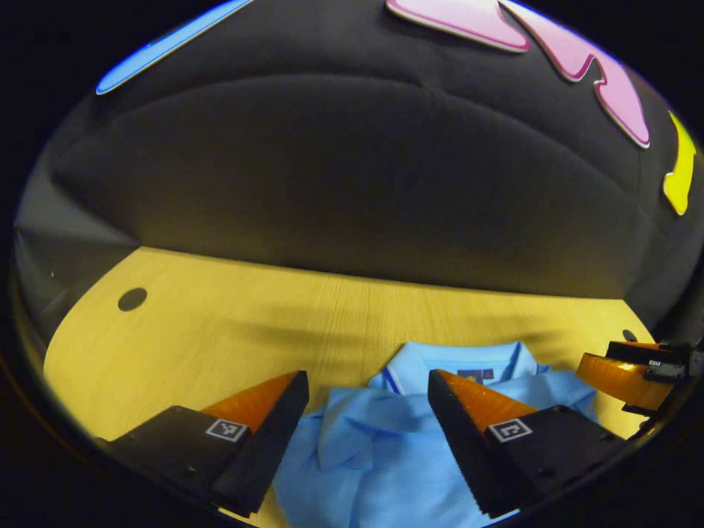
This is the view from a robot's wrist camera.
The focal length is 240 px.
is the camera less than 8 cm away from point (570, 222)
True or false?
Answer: False
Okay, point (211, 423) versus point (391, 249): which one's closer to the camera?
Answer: Point (211, 423)
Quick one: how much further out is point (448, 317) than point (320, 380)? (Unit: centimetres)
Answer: 7.6 cm
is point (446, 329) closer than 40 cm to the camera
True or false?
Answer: True
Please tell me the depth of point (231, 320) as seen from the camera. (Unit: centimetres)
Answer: 22.9 cm
